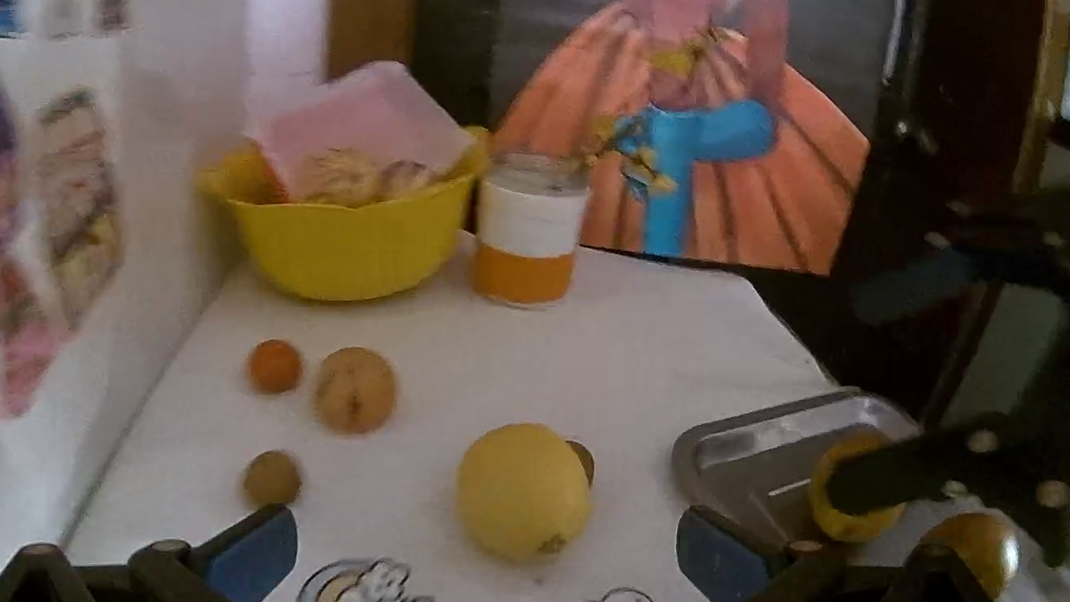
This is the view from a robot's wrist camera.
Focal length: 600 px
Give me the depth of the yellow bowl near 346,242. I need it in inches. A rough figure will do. Seen from the camera, the yellow bowl near 346,242 lies at a depth of 14in.
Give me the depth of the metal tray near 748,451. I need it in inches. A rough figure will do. Seen from the camera, the metal tray near 748,451 lies at a depth of 13in.
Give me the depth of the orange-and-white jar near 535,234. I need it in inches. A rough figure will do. Seen from the camera, the orange-and-white jar near 535,234 lies at a depth of 17in.
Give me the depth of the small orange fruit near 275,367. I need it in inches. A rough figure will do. Seen from the camera, the small orange fruit near 275,367 lies at a depth of 13in.
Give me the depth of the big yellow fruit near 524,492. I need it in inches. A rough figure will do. Seen from the camera, the big yellow fruit near 524,492 lies at a depth of 9in.
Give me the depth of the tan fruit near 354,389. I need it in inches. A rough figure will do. Seen from the camera, the tan fruit near 354,389 lies at a depth of 12in.
